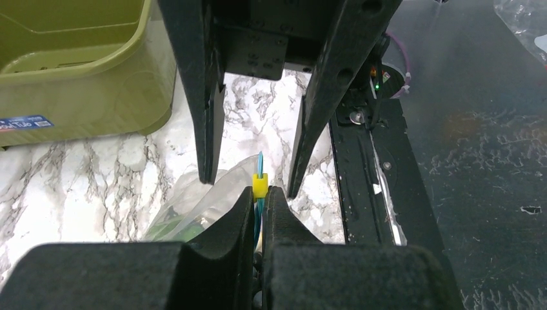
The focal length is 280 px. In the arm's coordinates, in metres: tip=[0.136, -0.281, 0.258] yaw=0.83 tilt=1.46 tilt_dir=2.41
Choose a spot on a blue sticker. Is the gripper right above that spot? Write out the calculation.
Blue sticker: pixel (31, 122)
Where the gripper would land: (282, 278)
Error right in the picture ≈ -0.359 m
Error up in the picture ≈ 0.204 m
Picture right, in the arm's axes = (cos(yaw), sin(yaw)) = (cos(0.83), sin(0.83)) = (0.675, 0.738)
Picture up, in the arm's axes = (-sin(yaw), cos(yaw)) = (-0.738, 0.675)
Move = error right × picture right + error up × picture up = -0.359 × (0.675, 0.738) + 0.204 × (-0.738, 0.675) = (-0.393, -0.127) m
Target = tip + move = (0.136, -0.281) + (-0.393, -0.127) = (-0.257, -0.408) m
Length of the move = √((-0.393)² + (-0.127)²) = 0.413 m
Lined up (within 0.02 m)? 0.413 ≥ 0.02, so no
